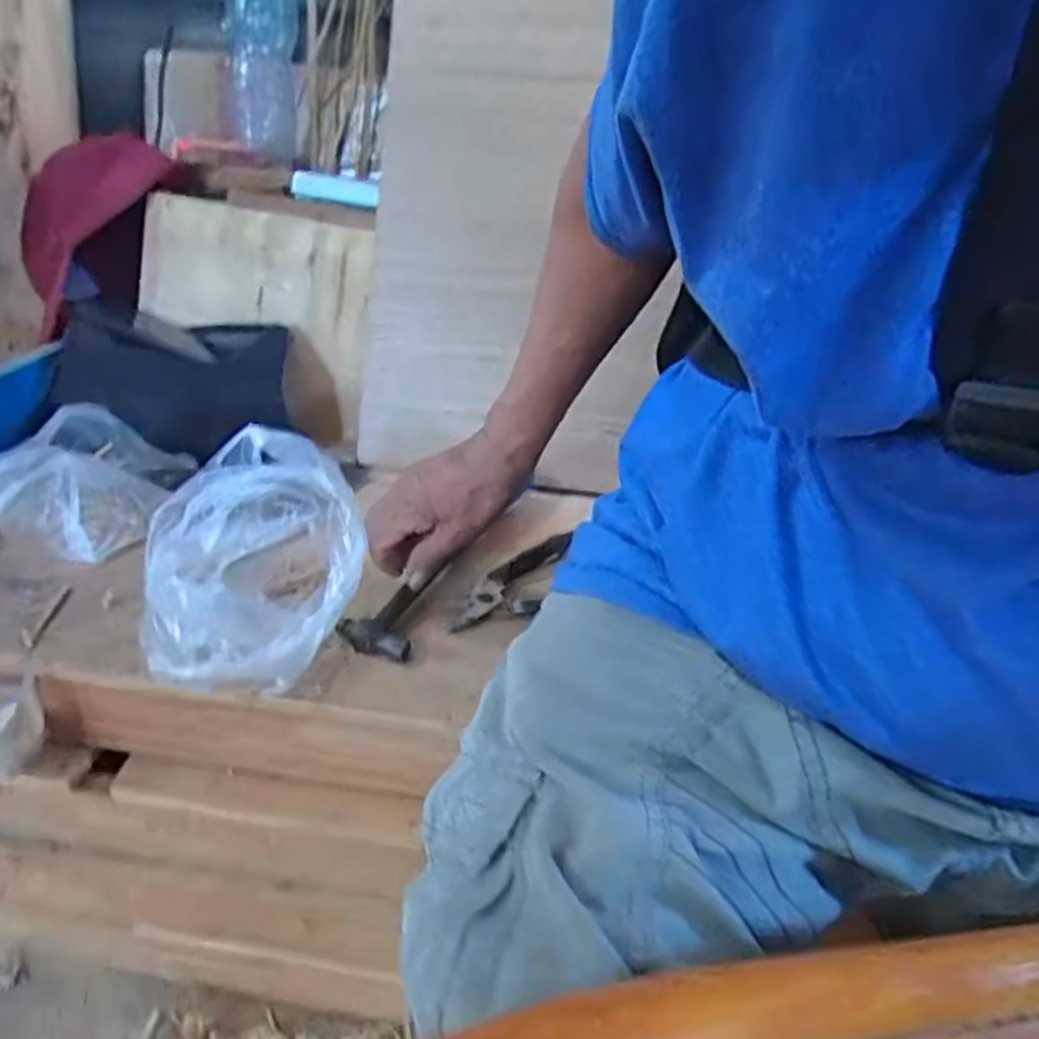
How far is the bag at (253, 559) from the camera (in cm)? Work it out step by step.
Edges: (253, 425), (253, 690)
Real span ≈ 17.9 cm
Apparent span = 690 − 425 = 265 px
Focal length ≈ 730 px
Distance = focal length × real span ÷ apparent span = 730 × 17.9 ÷ 265 = 49.3 cm
